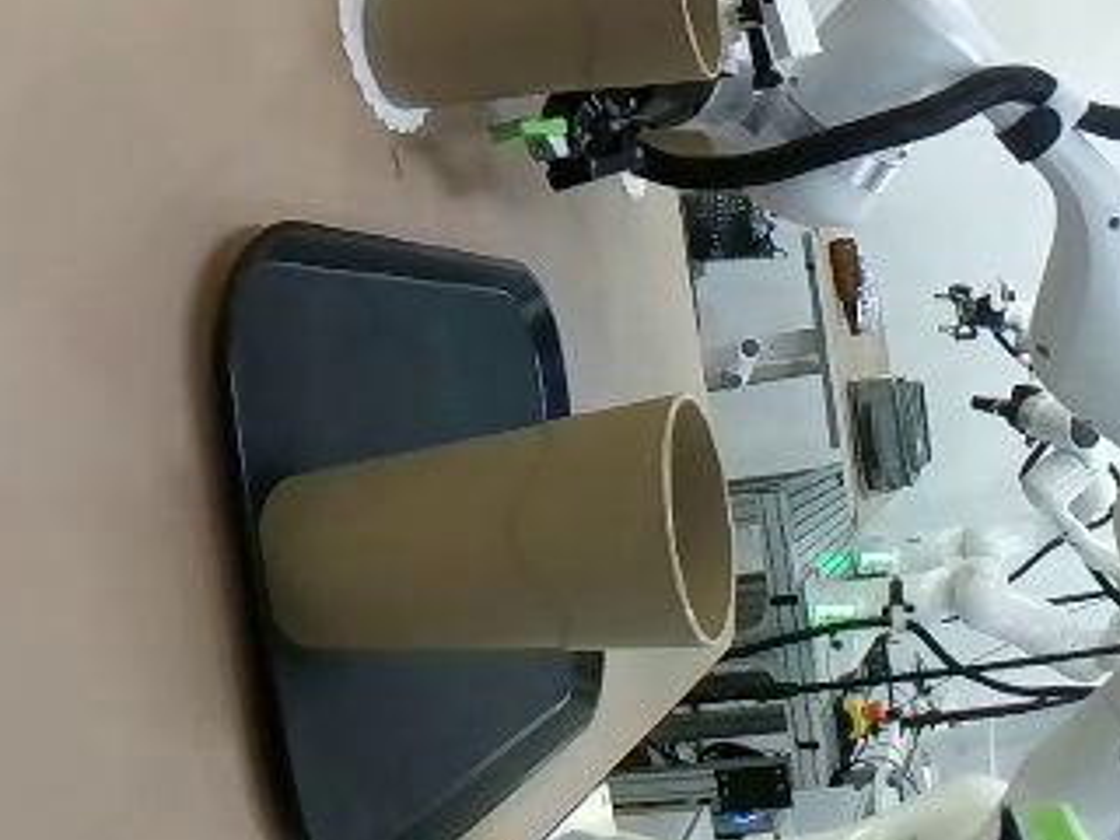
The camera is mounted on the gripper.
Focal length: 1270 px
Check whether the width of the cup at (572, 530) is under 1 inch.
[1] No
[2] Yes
[1]

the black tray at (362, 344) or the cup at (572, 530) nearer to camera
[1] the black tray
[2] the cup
[2]

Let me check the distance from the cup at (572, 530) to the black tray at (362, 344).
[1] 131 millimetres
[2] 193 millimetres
[2]

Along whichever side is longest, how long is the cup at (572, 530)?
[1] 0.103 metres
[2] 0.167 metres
[2]

